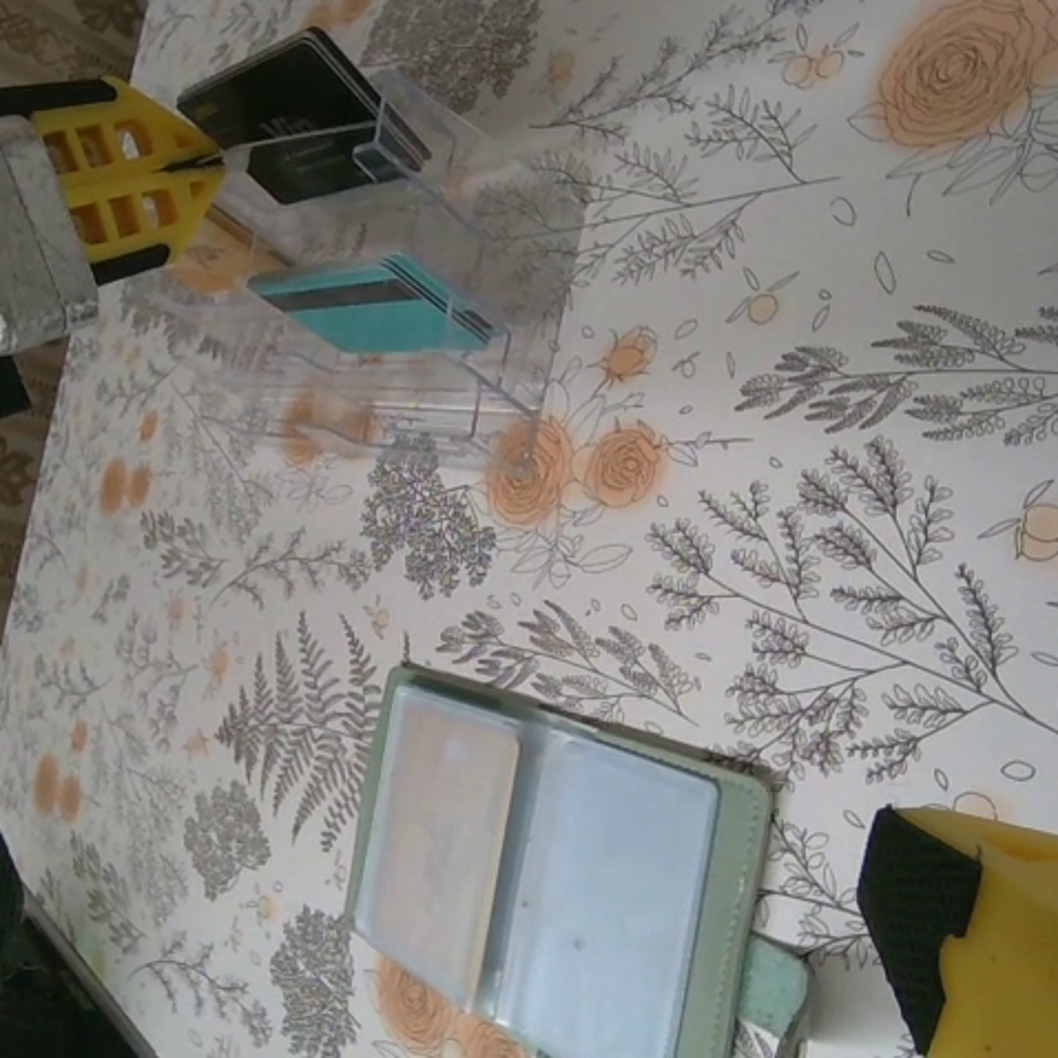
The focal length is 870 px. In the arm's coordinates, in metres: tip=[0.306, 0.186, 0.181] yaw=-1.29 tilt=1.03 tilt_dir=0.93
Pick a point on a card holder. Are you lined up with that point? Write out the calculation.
Card holder: pixel (740, 884)
Where the gripper would land if lowered vertically: (935, 817)
Gap right in the picture: about -0.052 m
Gap up in the picture: about -0.016 m
Picture right, in the arm's axes = (cos(yaw), sin(yaw)) = (cos(-1.29), sin(-1.29)) = (0.277, -0.961)
Picture up, in the arm's axes = (-sin(yaw), cos(yaw)) = (0.961, 0.277)
Move = gap right * picture right + gap up * picture up = -0.052 * (0.277, -0.961) + (-0.016) * (0.961, 0.277) = (-0.030, 0.046) m
Goal = tip + move = (0.306, 0.186) + (-0.030, 0.046) = (0.276, 0.232) m
Distance to move = sqrt((-0.030)^2 + 0.046^2) = 0.055 m
Lined up (within 0.02 m)? 0.055 >= 0.02, so no
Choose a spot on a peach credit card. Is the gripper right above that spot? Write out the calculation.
Peach credit card: pixel (452, 846)
Where the gripper would land if lowered vertically: (935, 817)
Gap right in the picture: about -0.149 m
Gap up in the picture: about -0.008 m
Picture right, in the arm's axes = (cos(yaw), sin(yaw)) = (cos(-1.29), sin(-1.29)) = (0.277, -0.961)
Picture up, in the arm's axes = (-sin(yaw), cos(yaw)) = (0.961, 0.277)
Move = gap right * picture right + gap up * picture up = -0.149 * (0.277, -0.961) + (-0.008) * (0.961, 0.277) = (-0.049, 0.141) m
Goal = tip + move = (0.306, 0.186) + (-0.049, 0.141) = (0.257, 0.327) m
Distance to move = sqrt((-0.049)^2 + 0.141^2) = 0.149 m
Lined up (within 0.02 m)? 0.149 >= 0.02, so no
